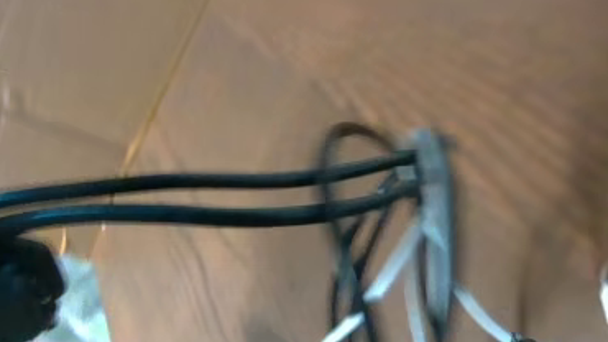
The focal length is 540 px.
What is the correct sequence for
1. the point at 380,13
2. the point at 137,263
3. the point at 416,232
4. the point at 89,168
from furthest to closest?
the point at 89,168
the point at 137,263
the point at 380,13
the point at 416,232

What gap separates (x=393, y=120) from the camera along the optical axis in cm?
42.0

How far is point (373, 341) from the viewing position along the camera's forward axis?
36.8cm

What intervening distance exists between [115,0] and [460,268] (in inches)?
26.22

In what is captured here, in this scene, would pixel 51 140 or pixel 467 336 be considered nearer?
pixel 467 336

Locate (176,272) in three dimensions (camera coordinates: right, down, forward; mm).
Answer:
(-150, 122, 658)

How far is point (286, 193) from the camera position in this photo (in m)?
0.514

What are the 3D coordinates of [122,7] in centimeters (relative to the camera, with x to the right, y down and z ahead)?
(-25.2, -22.9, 80.6)

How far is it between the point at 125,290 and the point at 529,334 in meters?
0.624

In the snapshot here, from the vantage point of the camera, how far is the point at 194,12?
2.772 feet

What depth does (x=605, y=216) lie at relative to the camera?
26.1cm

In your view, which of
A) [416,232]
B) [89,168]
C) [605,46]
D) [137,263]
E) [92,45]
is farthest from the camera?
[89,168]

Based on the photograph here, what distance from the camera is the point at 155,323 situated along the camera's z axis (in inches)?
26.10

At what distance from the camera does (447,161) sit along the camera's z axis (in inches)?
14.24

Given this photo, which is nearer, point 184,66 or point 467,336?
point 467,336

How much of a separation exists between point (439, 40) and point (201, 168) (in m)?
0.370

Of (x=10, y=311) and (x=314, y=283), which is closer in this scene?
(x=10, y=311)

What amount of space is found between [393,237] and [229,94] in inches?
14.27

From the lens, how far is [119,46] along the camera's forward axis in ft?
2.714

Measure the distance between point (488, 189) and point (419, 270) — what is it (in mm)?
73

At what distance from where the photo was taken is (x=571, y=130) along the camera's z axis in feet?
0.960

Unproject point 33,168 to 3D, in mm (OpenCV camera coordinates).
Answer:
(-401, -2, 857)

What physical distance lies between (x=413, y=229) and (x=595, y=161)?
0.133 m
